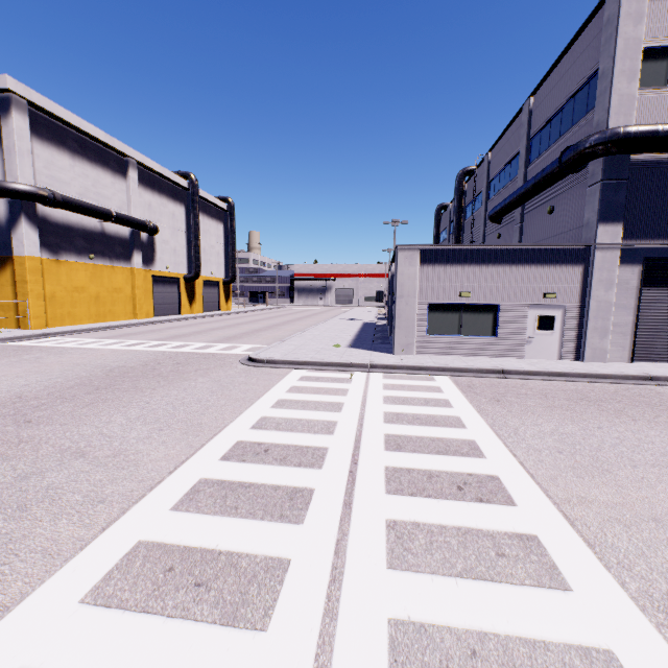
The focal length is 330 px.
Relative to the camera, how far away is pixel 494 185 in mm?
27469

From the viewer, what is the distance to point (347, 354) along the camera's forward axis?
15.3 metres

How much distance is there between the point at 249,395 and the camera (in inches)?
386

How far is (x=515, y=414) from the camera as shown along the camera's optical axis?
848cm

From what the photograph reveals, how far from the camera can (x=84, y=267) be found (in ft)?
88.6

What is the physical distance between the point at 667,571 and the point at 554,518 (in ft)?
3.59

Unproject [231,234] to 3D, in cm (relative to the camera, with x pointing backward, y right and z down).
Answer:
(-4947, -1523, -1476)

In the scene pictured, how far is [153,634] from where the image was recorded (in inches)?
115

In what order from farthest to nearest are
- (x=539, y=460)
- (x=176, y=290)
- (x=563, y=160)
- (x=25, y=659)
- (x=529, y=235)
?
(x=176, y=290), (x=529, y=235), (x=563, y=160), (x=539, y=460), (x=25, y=659)

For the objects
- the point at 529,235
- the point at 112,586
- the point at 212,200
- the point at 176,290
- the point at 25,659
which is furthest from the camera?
the point at 212,200

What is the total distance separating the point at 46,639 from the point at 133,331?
25.8 meters

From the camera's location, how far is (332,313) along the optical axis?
53.0 m

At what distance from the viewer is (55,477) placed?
17.5 ft

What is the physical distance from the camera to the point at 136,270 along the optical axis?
3206 cm

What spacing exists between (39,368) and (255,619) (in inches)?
561

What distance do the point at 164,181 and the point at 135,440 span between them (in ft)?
125

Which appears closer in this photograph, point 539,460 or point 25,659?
point 25,659

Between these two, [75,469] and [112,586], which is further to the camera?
[75,469]

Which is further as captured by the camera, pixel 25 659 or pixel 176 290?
pixel 176 290

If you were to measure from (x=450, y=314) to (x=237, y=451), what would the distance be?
38.6 ft

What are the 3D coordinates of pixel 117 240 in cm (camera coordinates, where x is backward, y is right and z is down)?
(-3033, -1967, -848)

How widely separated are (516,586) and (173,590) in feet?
11.4

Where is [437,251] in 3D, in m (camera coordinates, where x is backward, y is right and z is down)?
(-14.82, 4.61, -3.68)
